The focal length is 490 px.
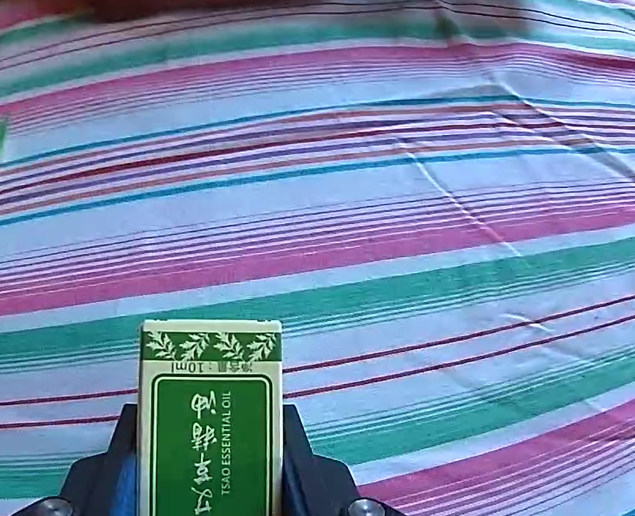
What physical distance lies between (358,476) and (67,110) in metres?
0.18

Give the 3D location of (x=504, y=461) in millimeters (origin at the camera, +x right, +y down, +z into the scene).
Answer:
(62, 61, 135)

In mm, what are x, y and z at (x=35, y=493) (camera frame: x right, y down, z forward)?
(-80, 70, 112)

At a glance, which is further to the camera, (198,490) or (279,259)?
(279,259)

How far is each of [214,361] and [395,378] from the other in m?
0.07

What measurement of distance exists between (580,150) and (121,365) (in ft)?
0.70

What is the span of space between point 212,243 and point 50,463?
88mm

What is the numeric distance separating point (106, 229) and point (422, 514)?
139 mm

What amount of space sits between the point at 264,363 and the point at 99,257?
0.09m

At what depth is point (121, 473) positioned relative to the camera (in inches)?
3.17

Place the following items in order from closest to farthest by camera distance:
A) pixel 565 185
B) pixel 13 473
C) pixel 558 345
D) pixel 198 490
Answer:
pixel 198 490
pixel 13 473
pixel 558 345
pixel 565 185

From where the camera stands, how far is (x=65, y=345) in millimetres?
136

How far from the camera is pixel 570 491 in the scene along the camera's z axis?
13.1 cm

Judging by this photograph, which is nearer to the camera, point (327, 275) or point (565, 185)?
point (327, 275)

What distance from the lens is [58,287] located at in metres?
0.14

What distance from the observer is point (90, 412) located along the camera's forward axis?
5.00 inches

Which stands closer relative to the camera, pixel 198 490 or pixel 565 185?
pixel 198 490

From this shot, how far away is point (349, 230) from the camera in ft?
0.55

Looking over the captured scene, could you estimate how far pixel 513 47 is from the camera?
230 millimetres

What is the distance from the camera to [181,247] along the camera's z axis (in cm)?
15.7

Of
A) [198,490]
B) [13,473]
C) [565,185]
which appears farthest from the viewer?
[565,185]

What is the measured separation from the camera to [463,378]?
147 millimetres

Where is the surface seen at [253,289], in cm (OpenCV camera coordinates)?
(-2.0, 1.0, 15.3)
